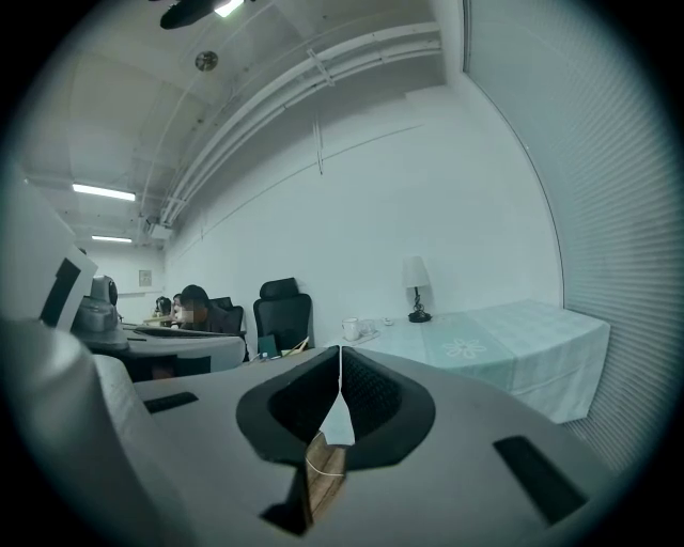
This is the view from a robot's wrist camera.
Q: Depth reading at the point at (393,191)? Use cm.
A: 102.6
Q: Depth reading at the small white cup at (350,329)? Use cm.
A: 71.5
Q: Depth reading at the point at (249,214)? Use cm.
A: 163.8
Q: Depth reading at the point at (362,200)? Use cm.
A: 111.7
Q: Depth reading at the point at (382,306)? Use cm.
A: 106.2
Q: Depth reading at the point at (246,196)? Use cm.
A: 168.2
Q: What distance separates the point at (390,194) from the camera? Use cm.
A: 103.6
